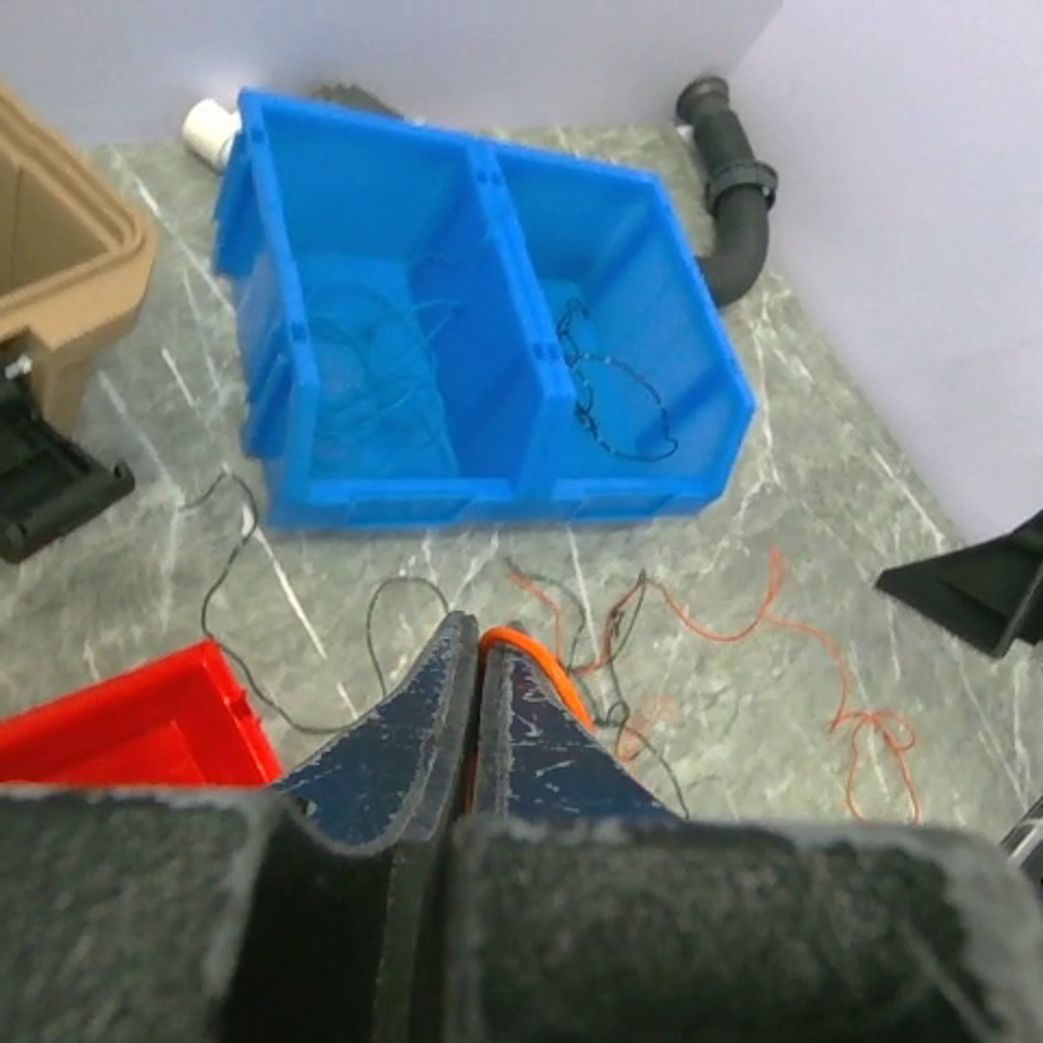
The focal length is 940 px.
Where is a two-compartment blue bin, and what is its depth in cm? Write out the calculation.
Location: (496, 374)
Opposite edges: (483, 140), (483, 522)
Span in pixels = 522 - 140 = 382 px
Physical span ≈ 24.8 cm
Depth = focal length * physical span / span in pixels = 940 * 24.8 / 382 = 61.0 cm
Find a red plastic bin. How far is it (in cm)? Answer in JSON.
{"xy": [157, 729], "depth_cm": 43.7}
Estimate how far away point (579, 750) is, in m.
0.092
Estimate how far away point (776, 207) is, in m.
0.936
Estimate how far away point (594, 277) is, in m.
0.738
